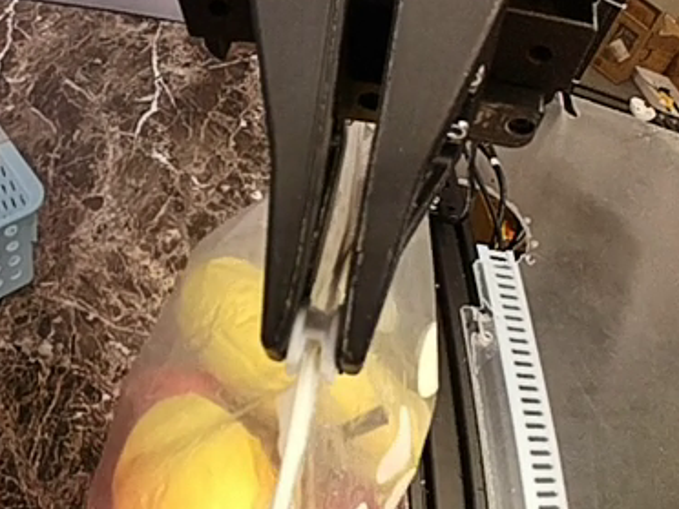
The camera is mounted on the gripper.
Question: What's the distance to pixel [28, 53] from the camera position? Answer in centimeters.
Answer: That's 54.3cm.

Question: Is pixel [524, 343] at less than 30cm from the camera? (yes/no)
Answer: No.

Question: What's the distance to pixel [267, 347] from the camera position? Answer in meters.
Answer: Pixel [267, 347] sits about 0.110m away.

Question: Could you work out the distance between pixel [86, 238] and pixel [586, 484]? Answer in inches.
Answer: roughly 16.4in

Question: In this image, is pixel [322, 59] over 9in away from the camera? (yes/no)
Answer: No.

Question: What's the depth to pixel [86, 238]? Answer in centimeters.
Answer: Looks like 43.2cm.

